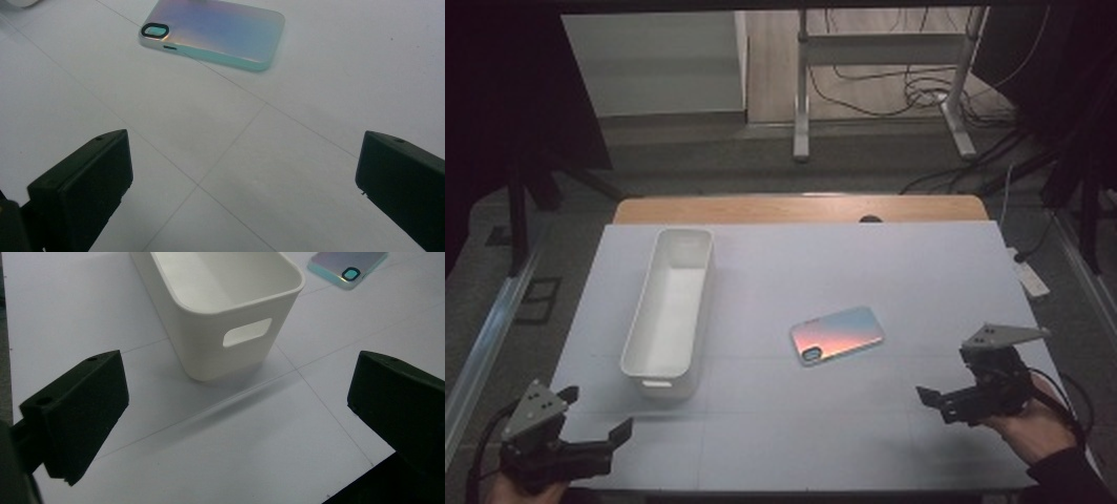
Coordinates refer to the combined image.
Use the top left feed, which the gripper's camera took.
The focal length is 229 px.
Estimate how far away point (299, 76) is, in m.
0.213
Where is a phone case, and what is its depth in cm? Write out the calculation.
Pixel: (214, 30)
Opposite edges: (148, 16), (278, 44)
Size in pixels = sqrt((278 - 148)^2 + (44 - 16)^2) = 133 px
Actual size ≈ 14.6 cm
Distance from the camera = focal length * actual size / size in pixels = 229 * 14.6 / 133 = 25.1 cm
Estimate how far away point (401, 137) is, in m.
0.179
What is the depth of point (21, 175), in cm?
19.8
